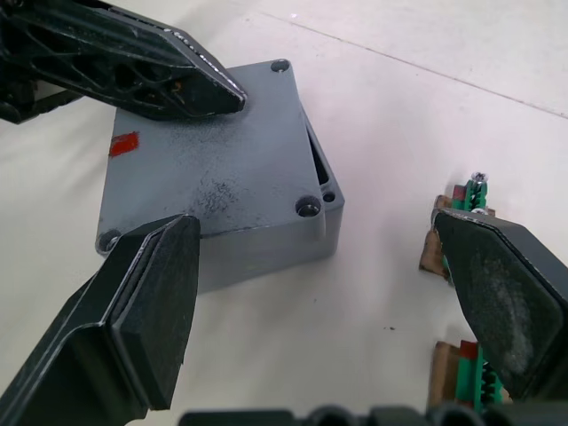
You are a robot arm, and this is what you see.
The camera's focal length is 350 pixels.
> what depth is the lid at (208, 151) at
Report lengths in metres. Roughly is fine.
The depth is 0.12 m.
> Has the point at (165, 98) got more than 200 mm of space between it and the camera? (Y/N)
N
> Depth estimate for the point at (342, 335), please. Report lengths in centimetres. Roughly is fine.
Roughly 14 cm from the viewpoint.
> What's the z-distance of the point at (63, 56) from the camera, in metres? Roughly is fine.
Close to 0.10 m.
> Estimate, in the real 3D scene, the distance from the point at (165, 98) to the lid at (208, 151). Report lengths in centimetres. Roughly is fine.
I'd say 2 cm.
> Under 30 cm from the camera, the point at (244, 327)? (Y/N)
Y
